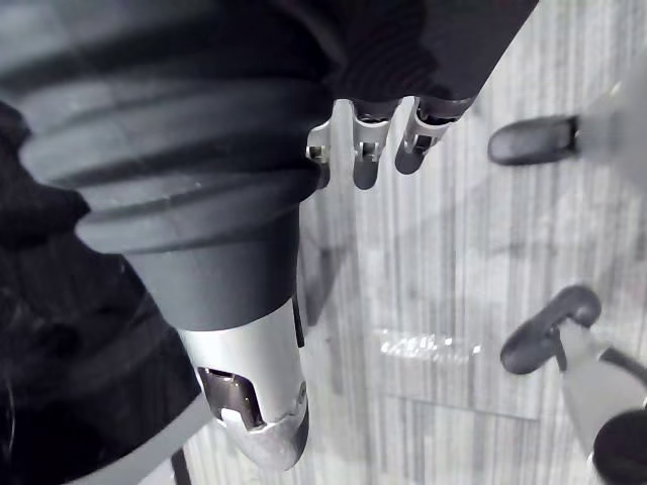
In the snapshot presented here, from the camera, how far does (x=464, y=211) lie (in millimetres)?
533

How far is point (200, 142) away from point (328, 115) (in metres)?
0.028

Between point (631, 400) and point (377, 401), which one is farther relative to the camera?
point (377, 401)

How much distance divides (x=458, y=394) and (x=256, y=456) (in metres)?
0.620

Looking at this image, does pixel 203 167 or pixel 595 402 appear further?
pixel 595 402

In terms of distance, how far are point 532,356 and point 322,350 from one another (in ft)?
1.299

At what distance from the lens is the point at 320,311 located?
683 millimetres

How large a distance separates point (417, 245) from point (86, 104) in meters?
0.576

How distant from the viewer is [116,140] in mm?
46

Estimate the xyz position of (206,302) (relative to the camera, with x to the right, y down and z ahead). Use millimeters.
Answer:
(-22, 10, 62)

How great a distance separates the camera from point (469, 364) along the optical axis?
1.889 feet

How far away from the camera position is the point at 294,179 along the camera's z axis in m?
0.062

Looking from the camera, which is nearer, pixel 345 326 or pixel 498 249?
pixel 498 249

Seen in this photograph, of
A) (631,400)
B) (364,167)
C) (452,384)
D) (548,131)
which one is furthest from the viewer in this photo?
(452,384)

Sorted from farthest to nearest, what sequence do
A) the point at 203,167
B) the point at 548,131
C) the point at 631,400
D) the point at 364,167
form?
the point at 548,131, the point at 631,400, the point at 364,167, the point at 203,167

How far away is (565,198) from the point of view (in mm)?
479

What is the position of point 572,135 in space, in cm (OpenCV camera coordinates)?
(38.8, -17.8, 45.9)

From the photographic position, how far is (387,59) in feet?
0.224

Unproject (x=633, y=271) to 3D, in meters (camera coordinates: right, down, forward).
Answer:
(0.490, 0.026, 0.465)

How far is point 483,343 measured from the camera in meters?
0.560

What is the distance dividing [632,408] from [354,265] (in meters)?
0.430

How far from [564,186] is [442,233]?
18.9 cm

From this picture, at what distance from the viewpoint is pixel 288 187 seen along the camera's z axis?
0.201ft
